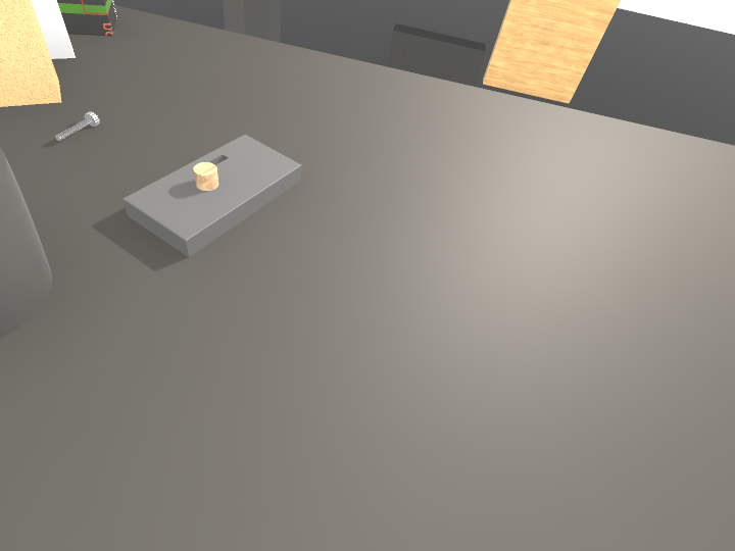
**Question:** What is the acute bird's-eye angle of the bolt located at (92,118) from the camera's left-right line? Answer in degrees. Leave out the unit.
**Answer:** 68

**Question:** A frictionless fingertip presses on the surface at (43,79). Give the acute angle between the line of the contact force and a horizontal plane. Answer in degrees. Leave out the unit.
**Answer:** 0

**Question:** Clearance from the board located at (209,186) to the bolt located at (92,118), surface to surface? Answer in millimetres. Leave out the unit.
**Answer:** 85

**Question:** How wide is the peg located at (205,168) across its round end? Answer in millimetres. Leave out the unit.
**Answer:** 13

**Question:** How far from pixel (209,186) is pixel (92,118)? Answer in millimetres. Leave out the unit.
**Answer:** 119

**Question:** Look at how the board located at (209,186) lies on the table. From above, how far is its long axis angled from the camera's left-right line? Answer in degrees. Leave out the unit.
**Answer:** 56

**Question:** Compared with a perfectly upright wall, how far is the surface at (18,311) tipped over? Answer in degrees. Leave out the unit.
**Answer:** 5

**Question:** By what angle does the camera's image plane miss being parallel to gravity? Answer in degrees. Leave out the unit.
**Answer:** 47

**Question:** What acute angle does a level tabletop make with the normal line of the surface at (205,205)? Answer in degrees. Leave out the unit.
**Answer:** 90

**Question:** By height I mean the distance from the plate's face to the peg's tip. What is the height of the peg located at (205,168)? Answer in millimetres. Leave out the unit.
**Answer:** 11

